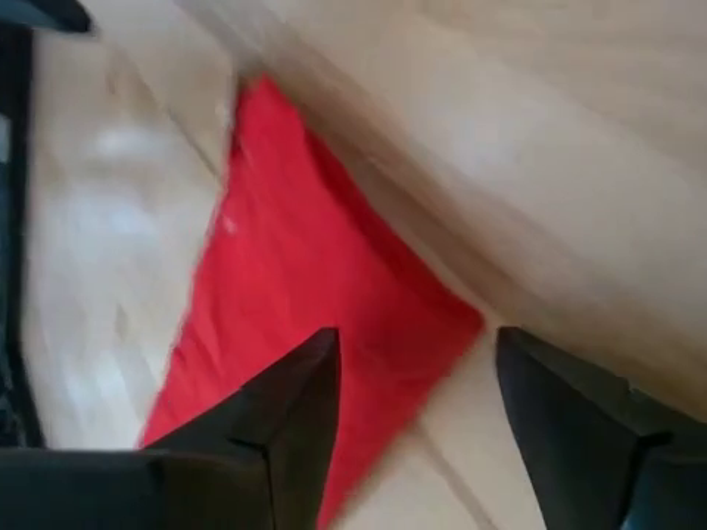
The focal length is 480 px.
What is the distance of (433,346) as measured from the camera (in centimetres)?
11.7

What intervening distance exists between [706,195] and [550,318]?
0.121ft

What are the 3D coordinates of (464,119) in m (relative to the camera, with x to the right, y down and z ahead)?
(0.026, -0.034, 0.110)

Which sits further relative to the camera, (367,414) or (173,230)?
(173,230)

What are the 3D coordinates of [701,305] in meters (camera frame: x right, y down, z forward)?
(0.060, 0.007, 0.077)

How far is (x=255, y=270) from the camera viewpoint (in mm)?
172

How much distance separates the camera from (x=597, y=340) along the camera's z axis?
91mm

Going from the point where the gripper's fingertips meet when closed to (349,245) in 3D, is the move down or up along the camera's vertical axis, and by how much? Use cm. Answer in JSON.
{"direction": "up", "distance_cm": 2.6}

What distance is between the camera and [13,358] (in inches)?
25.51

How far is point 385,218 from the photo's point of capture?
0.13 meters

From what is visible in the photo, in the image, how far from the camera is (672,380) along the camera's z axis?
81mm

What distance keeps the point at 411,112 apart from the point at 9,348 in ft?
2.34

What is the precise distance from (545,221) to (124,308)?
0.29 meters

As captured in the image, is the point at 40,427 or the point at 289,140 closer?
the point at 289,140

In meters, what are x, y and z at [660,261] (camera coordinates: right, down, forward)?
(0.055, -0.001, 0.082)

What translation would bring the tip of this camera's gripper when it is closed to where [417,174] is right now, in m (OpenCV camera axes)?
(-0.001, -0.043, 0.014)

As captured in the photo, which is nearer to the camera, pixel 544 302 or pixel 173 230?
pixel 544 302

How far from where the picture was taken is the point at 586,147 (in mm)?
89

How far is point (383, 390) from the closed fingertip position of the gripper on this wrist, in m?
0.03

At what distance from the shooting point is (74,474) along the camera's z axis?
0.04 m

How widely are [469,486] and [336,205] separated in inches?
3.31

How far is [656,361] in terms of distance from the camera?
0.08 meters

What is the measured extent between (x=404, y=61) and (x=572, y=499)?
10.5 cm

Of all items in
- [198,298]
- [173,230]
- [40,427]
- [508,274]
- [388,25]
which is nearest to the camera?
[508,274]

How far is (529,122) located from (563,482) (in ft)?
0.23

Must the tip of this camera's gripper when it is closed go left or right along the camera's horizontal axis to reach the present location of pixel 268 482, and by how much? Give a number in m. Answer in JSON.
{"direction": "left", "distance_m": 0.027}

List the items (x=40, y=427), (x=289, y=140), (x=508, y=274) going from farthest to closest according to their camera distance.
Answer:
(x=40, y=427), (x=289, y=140), (x=508, y=274)
